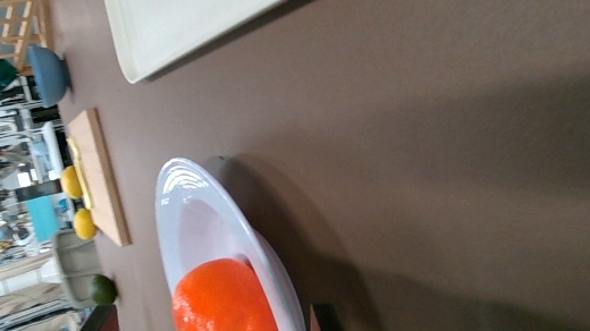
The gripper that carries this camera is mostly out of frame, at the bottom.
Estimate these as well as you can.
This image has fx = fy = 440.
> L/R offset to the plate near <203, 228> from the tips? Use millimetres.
That's 18 millimetres to the left.
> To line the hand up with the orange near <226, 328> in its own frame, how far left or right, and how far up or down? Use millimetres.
The gripper should go 2 millimetres to the right and 51 millimetres down.
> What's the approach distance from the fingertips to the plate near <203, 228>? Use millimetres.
Approximately 169 millimetres.
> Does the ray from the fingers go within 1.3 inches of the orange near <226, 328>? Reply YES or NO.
NO
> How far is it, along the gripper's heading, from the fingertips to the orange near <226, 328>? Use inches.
Still 3.5 inches.
